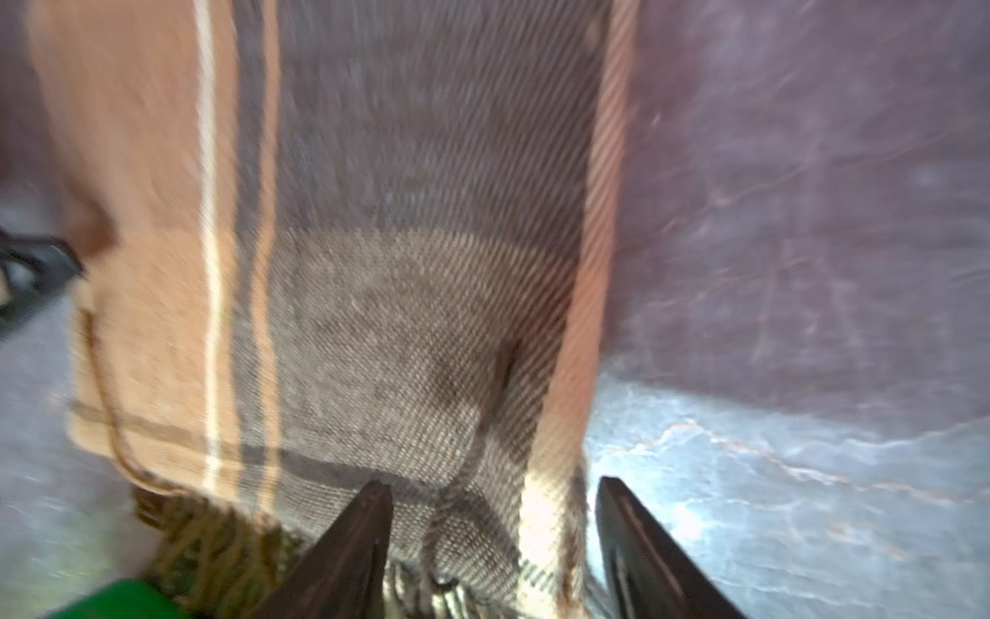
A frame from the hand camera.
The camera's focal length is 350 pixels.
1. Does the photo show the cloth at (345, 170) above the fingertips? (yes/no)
Yes.
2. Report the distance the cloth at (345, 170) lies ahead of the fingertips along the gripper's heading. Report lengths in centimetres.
5.6 cm.
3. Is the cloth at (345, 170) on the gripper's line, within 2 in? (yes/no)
No.
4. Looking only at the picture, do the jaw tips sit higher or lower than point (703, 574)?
Higher.
